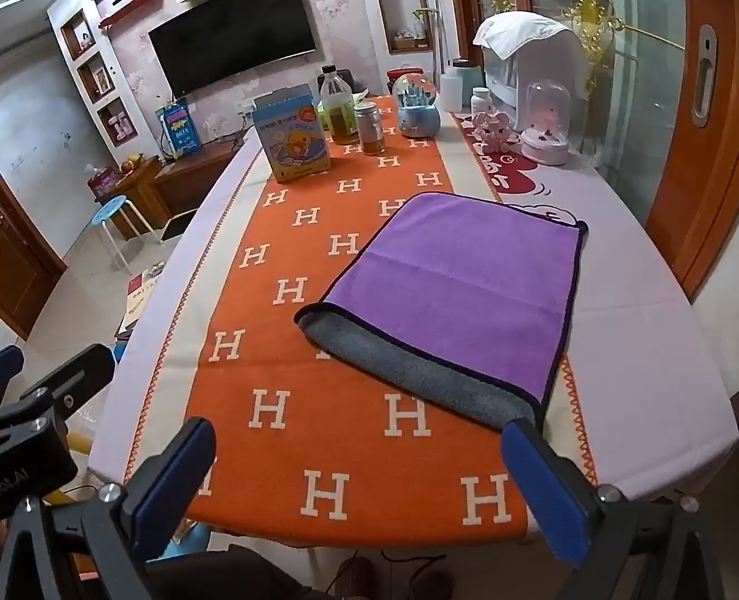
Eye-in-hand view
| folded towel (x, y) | x=461, y=293 |
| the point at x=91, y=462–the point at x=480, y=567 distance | 99.0 cm. |
